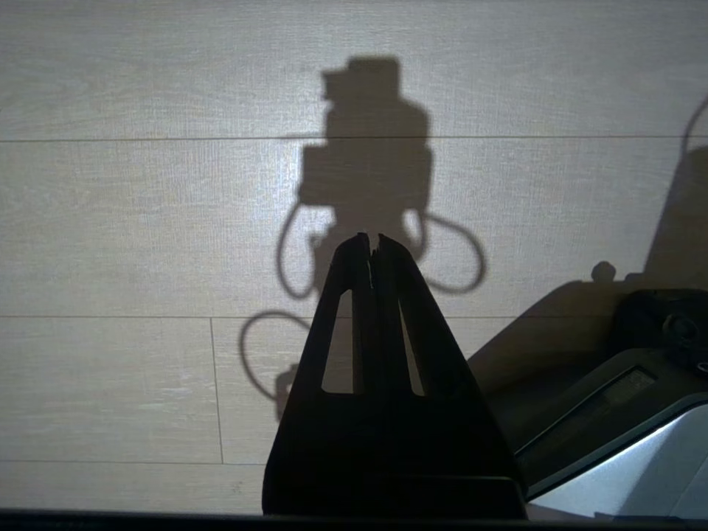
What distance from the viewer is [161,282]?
0.531m

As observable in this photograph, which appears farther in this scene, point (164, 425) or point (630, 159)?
point (164, 425)

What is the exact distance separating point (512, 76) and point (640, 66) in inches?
4.95

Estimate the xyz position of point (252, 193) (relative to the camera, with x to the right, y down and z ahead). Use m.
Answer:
(-0.108, -0.077, 0.510)

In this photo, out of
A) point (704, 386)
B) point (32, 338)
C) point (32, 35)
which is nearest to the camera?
point (704, 386)

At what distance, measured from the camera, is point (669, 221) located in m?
0.530

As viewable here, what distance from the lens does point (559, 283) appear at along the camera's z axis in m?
0.545

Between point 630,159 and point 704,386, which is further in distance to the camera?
point 630,159

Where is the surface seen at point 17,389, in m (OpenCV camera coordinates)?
(-0.413, 0.151, 0.563)

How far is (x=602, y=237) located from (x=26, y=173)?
0.625m

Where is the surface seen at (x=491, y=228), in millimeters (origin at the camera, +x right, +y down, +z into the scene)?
(148, -40, 527)

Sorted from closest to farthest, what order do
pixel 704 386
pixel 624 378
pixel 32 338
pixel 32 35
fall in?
pixel 704 386
pixel 624 378
pixel 32 35
pixel 32 338

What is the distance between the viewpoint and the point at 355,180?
51.0 centimetres

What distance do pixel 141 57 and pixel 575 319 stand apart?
544mm

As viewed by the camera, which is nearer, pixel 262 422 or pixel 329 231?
pixel 329 231

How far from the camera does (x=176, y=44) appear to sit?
0.470m

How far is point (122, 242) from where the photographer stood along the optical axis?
20.40 inches

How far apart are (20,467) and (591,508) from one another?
655 millimetres

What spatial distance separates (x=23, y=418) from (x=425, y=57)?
63.3 centimetres

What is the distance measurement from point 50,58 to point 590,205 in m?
0.579

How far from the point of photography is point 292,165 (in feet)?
1.654

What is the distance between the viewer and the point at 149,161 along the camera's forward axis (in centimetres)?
49.8

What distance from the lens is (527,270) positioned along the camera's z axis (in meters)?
0.540
